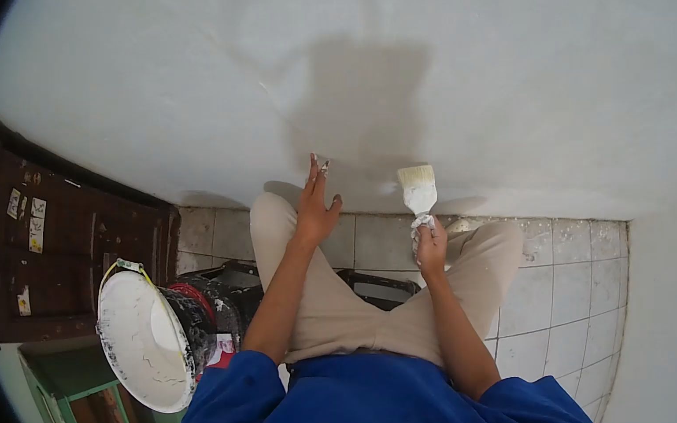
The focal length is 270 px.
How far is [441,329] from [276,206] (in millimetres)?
401

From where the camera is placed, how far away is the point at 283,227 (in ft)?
1.747

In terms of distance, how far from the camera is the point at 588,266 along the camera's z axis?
92.8cm

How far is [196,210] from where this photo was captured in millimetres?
1115

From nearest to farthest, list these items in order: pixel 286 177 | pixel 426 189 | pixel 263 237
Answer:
pixel 426 189 → pixel 263 237 → pixel 286 177

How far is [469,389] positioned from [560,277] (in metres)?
1.038

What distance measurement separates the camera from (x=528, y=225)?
0.999m

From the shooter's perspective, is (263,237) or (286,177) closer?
(263,237)

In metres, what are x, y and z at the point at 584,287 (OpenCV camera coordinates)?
(1.231, 0.409, 0.906)

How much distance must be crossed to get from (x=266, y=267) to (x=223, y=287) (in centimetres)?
24.4

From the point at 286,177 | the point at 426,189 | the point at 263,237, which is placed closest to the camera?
the point at 426,189

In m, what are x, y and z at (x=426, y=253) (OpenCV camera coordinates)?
(0.150, 0.073, 0.442)

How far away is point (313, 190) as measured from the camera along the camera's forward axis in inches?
20.01

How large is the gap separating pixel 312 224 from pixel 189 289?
39.0 centimetres

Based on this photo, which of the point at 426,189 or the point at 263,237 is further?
the point at 263,237

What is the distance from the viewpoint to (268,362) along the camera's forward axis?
345mm

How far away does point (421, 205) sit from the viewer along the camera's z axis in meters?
0.484

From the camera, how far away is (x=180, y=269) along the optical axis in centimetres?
108.6

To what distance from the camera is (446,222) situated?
3.427ft

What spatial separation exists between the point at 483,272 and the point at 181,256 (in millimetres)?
1197

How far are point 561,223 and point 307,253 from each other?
1239mm

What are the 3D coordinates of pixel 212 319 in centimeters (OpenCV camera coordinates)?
(-31.0, 25.5, 56.3)
